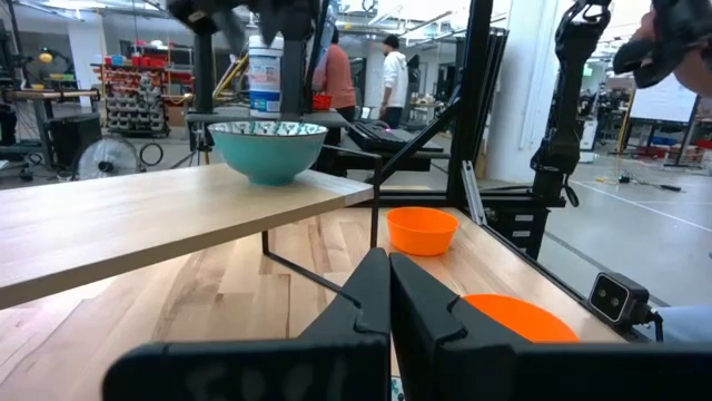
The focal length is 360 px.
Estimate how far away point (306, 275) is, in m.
0.471
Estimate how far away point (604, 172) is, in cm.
392.5
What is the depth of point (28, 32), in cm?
329.6
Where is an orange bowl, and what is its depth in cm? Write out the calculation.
Location: (428, 234)
Edges: (389, 231), (455, 231)
Span in the image = 455 - 389 = 66 px
Physical span ≈ 10.0 cm
Distance from the camera = focal length * physical span / span in the image = 360 * 10.0 / 66 = 54.5 cm
